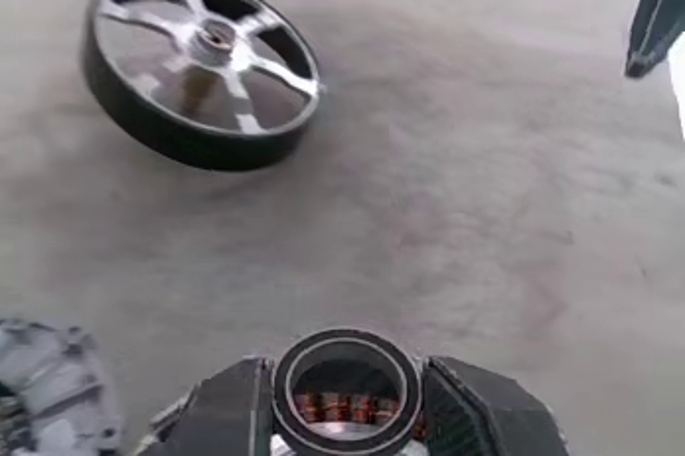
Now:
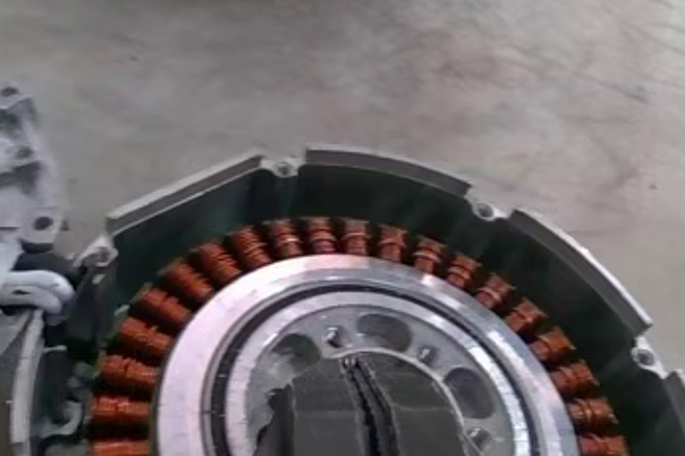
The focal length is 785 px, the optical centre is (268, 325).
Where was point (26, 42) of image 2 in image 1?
[77, 268]
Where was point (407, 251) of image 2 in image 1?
[370, 413]
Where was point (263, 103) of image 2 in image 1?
[261, 292]
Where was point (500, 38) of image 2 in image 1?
[447, 206]
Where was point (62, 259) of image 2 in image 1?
out of view
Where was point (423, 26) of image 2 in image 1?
[383, 206]
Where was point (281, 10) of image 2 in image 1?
[269, 211]
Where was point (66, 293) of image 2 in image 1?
out of view
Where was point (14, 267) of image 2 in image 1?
out of view
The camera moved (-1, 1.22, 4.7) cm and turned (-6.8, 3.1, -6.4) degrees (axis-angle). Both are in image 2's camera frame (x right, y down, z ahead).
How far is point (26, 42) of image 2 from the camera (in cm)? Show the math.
Same point in image 1: (77, 268)
Lens distortion: small
Corrected for the turn = (77, 268) rotated by (6.8, -3.1, 6.4) degrees = (41, 147)
Shift in y = 147 - 42 = 105 px
Pixels from centre = 147 - 325 = -178 px
Depth = (focal length × move down - pixels from centre × move ahead) / shift = (785 × 1.22 - (-178) × 4.7) / 105 = (957.7 - (-836.6)) / 105 = 1794.3 / 105 = 17.1 cm
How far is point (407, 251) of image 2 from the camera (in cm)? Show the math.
Same point in image 1: (370, 413)
Lens distortion: small
Corrected for the turn = (370, 413) rotated by (6.8, -3.1, 6.4) degrees = (321, 328)
Shift in x = 321 - 407 = -86 px
Pixels from centre = 321 - 268 = 53 px
Depth = (focal length × move right - pixels from centre × move ahead) / shift = (785 × (-1) - 53 × 4.7) / (-86) = (-785 - 249.1) / (-86) = -1034.1 / (-86) = 12.0 cm
